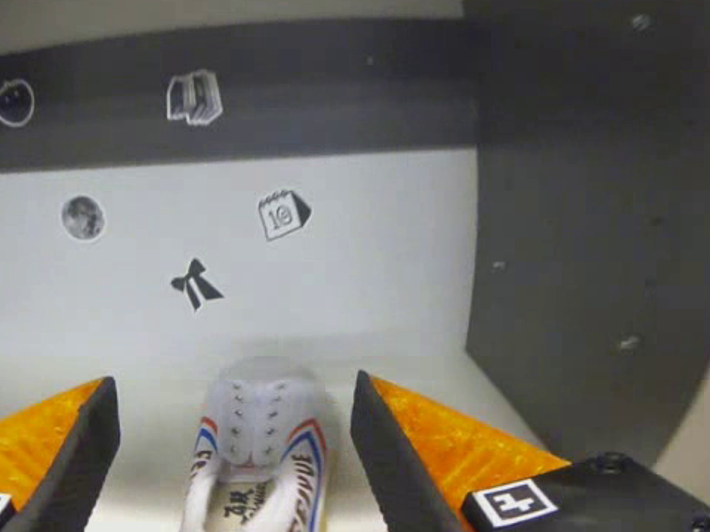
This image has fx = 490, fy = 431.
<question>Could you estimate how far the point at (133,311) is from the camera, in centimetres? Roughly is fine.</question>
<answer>37 cm.</answer>
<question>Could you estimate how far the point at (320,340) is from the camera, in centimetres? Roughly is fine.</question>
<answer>40 cm.</answer>
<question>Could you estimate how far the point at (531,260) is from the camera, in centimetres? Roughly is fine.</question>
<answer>30 cm.</answer>
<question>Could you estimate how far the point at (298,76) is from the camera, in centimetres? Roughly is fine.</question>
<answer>33 cm.</answer>
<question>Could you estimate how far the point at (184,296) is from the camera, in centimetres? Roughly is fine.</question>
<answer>37 cm.</answer>
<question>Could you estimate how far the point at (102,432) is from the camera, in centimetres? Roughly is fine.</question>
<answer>12 cm.</answer>
